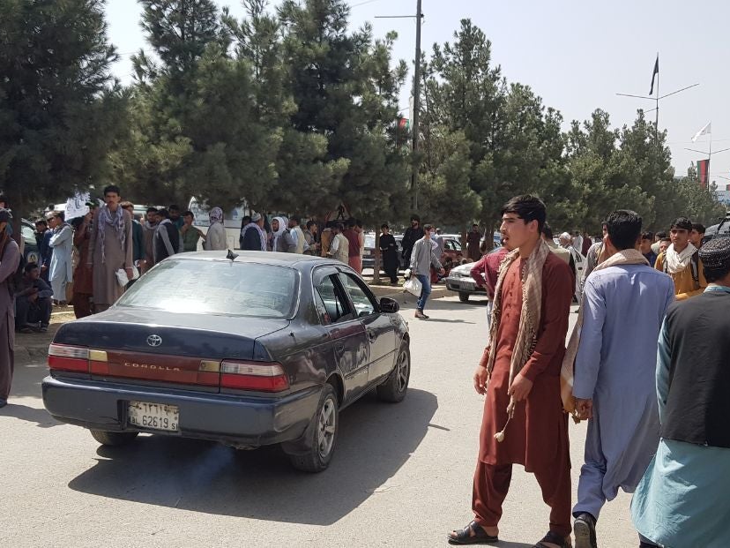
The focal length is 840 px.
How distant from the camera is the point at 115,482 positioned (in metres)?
5.61

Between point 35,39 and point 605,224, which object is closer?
point 605,224

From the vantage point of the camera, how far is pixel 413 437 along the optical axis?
279 inches

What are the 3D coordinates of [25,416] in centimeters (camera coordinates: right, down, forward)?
(-300, 126, 741)

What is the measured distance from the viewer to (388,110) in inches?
954

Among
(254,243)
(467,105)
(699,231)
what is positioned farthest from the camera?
(467,105)

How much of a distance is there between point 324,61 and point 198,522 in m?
19.3

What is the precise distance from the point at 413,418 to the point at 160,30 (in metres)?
12.7

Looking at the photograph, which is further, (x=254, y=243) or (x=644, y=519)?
(x=254, y=243)

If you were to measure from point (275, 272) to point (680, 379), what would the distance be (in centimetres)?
348

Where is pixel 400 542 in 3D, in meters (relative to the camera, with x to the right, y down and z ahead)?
(0.20, 1.49, 4.72)

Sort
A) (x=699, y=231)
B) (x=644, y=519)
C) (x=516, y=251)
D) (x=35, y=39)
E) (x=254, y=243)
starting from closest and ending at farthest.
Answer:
1. (x=644, y=519)
2. (x=516, y=251)
3. (x=699, y=231)
4. (x=35, y=39)
5. (x=254, y=243)

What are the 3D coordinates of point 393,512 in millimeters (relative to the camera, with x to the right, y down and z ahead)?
(176, 1468, 5215)

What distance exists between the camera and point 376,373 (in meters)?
7.41

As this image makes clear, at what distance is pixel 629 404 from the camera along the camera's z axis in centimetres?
445

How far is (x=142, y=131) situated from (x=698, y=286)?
12.5 meters

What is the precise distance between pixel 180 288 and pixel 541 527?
3.06m

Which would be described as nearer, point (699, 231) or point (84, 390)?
point (84, 390)

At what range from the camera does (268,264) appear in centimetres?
649

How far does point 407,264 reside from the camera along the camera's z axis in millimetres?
26038

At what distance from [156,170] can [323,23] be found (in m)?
8.60

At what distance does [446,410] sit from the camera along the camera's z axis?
812 centimetres

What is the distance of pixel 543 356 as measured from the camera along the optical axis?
4432 mm
